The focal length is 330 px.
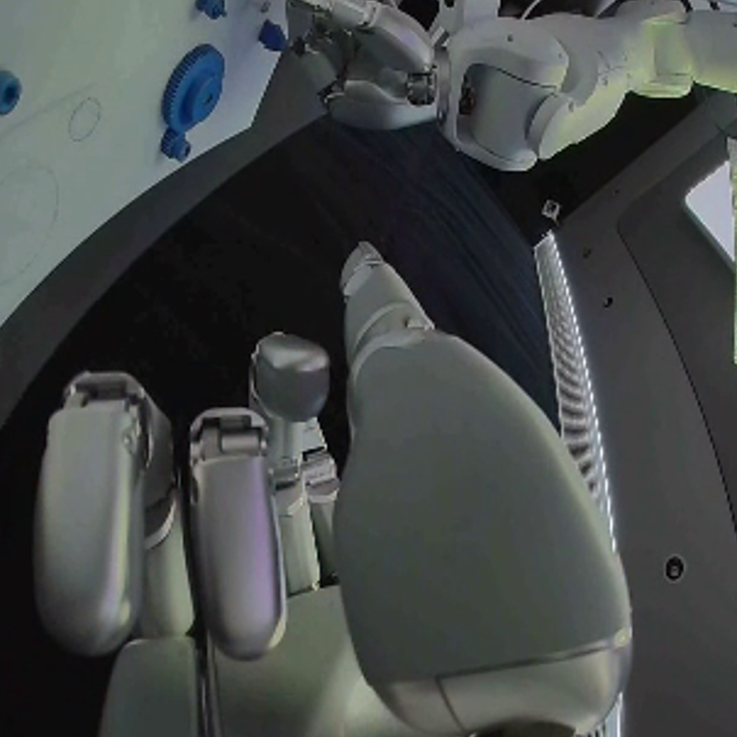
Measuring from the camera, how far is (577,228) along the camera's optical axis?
2375mm

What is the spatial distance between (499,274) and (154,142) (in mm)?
2045

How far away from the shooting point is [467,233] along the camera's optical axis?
1884 millimetres

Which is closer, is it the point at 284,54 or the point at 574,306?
the point at 284,54

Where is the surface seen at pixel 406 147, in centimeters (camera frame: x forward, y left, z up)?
(181.5, -22.2, 106.4)

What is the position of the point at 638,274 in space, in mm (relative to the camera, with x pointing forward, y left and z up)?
(1620, -1675, 493)

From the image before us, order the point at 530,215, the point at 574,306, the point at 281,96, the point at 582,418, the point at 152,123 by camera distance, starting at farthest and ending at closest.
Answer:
the point at 530,215, the point at 574,306, the point at 582,418, the point at 281,96, the point at 152,123

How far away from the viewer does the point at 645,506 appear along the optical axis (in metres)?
1.064

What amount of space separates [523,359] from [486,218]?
3.171ft

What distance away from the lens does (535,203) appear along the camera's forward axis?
2610mm

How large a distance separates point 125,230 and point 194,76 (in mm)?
147

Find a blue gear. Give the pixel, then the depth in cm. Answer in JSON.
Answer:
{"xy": [189, 91], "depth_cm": 20.0}

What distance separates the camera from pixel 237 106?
1.012 feet

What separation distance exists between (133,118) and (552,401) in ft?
6.881

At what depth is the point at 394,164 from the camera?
1627 mm

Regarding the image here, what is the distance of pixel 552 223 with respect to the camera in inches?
104.15

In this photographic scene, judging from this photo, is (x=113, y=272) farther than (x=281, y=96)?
No

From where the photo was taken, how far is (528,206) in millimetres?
2645
